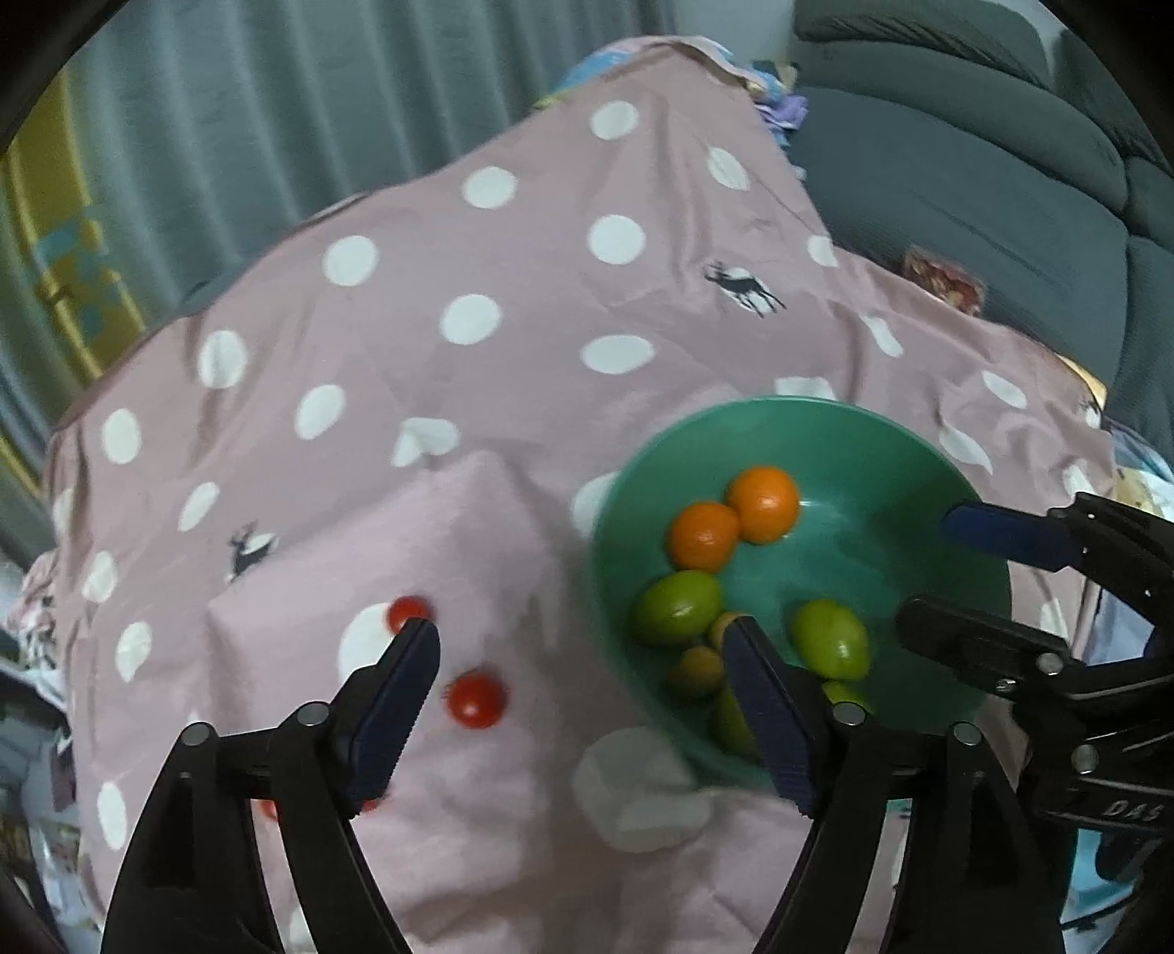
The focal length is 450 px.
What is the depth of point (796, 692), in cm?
7.8
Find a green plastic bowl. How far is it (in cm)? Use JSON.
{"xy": [866, 544], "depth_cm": 24.2}
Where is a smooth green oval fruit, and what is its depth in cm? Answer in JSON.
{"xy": [679, 607], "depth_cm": 22.0}
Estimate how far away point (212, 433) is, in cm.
41.7
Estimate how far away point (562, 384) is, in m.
0.40
